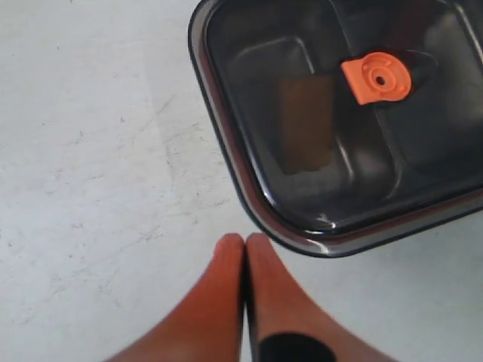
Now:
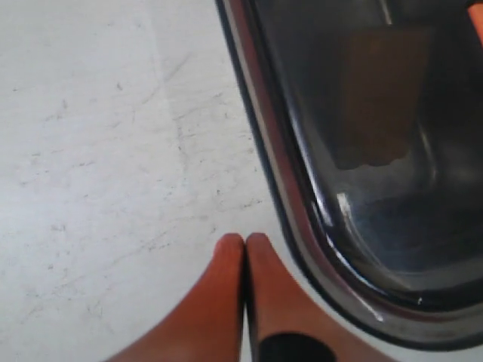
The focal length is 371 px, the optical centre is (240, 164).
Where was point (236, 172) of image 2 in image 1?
[210, 179]
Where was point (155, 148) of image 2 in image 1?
[150, 163]
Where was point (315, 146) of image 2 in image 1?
[267, 158]
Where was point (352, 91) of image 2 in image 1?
[290, 118]
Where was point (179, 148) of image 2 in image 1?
[167, 162]
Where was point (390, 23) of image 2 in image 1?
[312, 72]
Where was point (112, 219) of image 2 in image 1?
[117, 218]
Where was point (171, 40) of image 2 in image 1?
[160, 85]
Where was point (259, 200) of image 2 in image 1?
[228, 199]
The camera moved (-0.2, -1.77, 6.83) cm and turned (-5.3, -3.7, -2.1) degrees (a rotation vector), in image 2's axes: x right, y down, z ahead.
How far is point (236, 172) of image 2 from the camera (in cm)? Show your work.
Match in image 1: (210, 179)
Lens distortion: small
Corrected for the turn = (210, 179) rotated by (5.3, 3.7, 2.1) degrees = (234, 144)
Disparity in y = 144 - 172 = -28 px
Pixels from centre = 144 - 164 = -20 px
Depth = (focal length * move down - pixels from centre * move ahead) / disparity = (371 * (-1.77) - (-20) * 6.83) / (-28) = (-656.67 - (-136.6)) / (-28) = -520.07 / (-28) = 18.6 cm
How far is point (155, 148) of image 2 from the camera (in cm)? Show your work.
Match in image 1: (150, 163)
Lens distortion: small
Corrected for the turn = (150, 163) rotated by (5.3, 3.7, 2.1) degrees = (175, 126)
Disparity in y = 126 - 148 = -22 px
Pixels from centre = 126 - 164 = -38 px
Depth = (focal length * move down - pixels from centre * move ahead) / disparity = (371 * (-1.77) - (-38) * 6.83) / (-22) = (-656.67 - (-259.54)) / (-22) = -397.13 / (-22) = 18.1 cm
